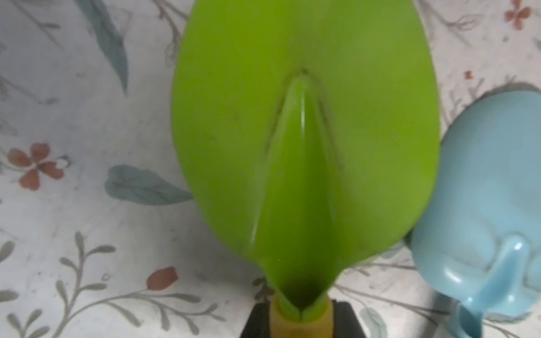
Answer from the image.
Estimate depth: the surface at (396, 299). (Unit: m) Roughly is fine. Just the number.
0.12
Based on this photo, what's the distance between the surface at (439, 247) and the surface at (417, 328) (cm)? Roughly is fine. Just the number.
5
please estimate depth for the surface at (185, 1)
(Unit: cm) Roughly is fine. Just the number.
9
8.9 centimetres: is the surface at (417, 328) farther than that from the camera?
Yes.
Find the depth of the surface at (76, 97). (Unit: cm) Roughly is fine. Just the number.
10
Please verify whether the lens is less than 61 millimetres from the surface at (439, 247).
No.
